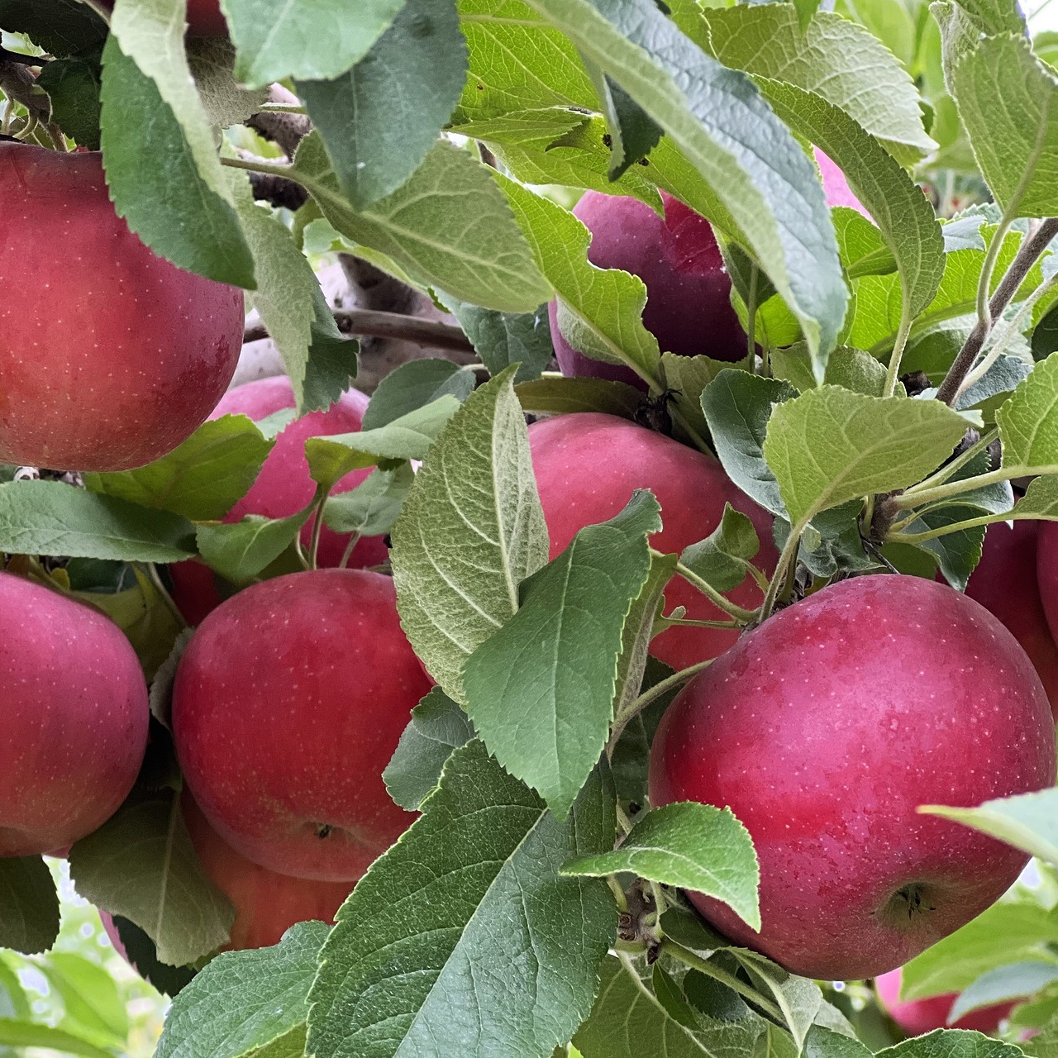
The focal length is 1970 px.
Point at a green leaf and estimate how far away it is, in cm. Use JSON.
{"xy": [468, 532], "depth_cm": 38.7}
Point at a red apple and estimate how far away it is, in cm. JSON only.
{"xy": [862, 766], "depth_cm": 37.1}
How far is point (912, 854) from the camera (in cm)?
37.2
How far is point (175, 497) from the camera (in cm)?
49.5
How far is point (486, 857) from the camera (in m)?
0.373
